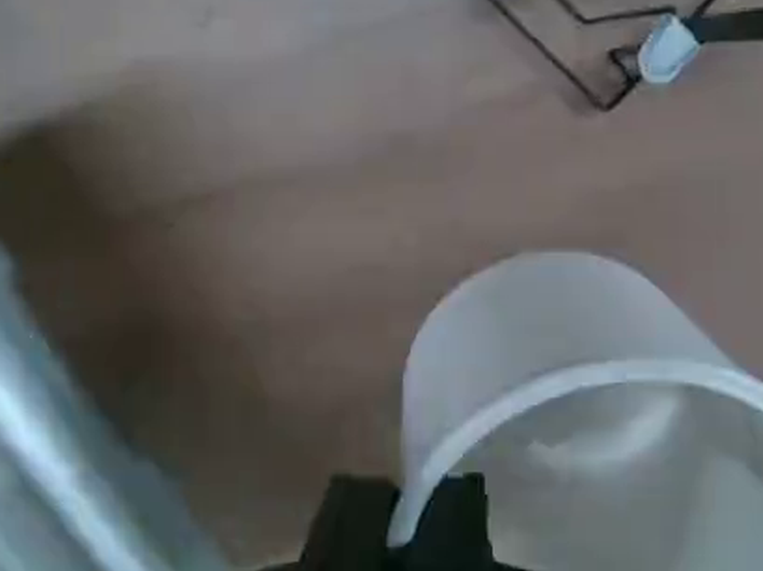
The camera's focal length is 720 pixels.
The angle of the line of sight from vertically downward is 20 degrees.
